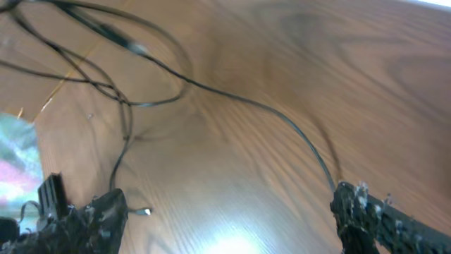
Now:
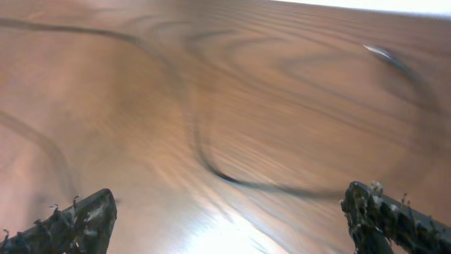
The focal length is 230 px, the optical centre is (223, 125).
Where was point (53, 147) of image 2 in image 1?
[142, 114]
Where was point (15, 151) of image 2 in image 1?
[101, 107]
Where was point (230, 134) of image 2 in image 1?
[384, 167]
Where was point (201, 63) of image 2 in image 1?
[353, 72]
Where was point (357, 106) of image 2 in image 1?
out of view
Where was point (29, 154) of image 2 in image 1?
[114, 114]
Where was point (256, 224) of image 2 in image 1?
out of view
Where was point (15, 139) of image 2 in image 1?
[102, 95]
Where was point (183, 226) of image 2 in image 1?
out of view
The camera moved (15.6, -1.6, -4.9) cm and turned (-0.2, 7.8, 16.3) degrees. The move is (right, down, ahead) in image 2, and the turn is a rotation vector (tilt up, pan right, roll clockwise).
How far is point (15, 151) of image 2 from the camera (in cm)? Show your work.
Same point in image 1: (101, 107)
Lens distortion: small
Corrected for the turn = (101, 107) rotated by (0.2, -7.8, -16.3) degrees = (58, 147)
Parallax in x = 58 - 15 = 43 px
Pixels from centre = 58 - 223 = -165 px
Depth = (focal length * move right - pixels from centre * move ahead) / parallax = (230 * 15.6 - (-165) * (-4.9)) / 43 = (3588 - 808.5) / 43 = 2779.5 / 43 = 64.6 cm
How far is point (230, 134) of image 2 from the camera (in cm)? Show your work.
Same point in image 1: (384, 167)
Lens distortion: small
Corrected for the turn = (384, 167) rotated by (0.2, -7.8, -16.3) degrees = (346, 124)
Parallax in x = 346 - 230 = 116 px
Pixels from centre = 346 - 223 = 123 px
Depth = (focal length * move right - pixels from centre * move ahead) / parallax = (230 * 15.6 - 123 * (-4.9)) / 116 = (3588 - (-602.7)) / 116 = 4190.7 / 116 = 36.1 cm
